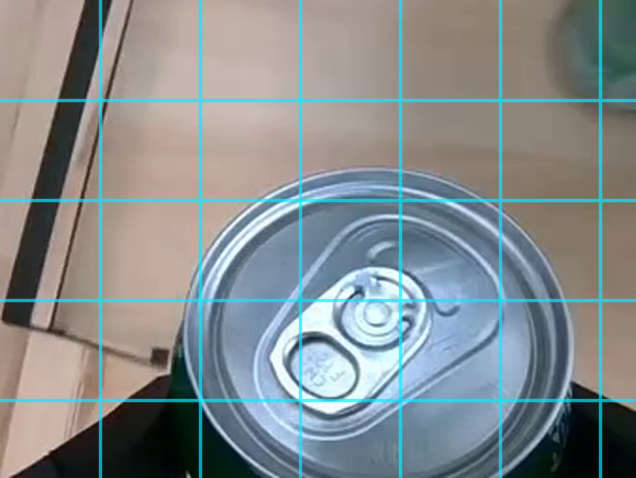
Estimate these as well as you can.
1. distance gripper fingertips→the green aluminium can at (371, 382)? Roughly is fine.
approx. 3 cm
